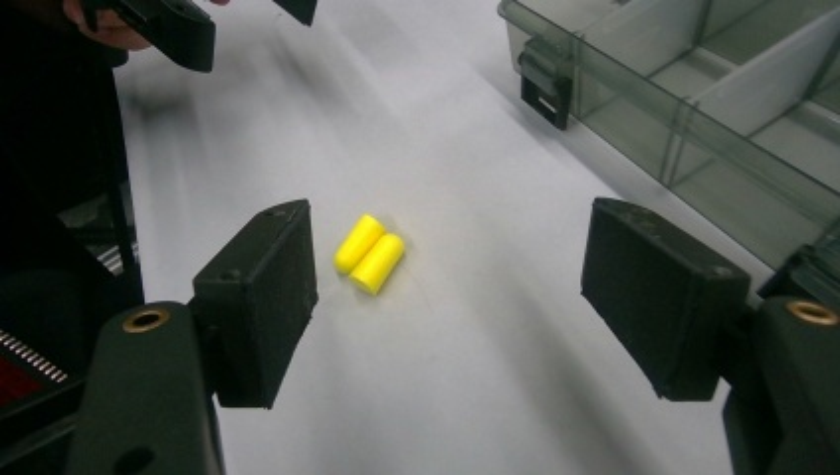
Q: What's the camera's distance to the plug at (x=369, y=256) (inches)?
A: Approx. 6.5in
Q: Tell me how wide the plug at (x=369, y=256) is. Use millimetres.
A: Approx. 22mm
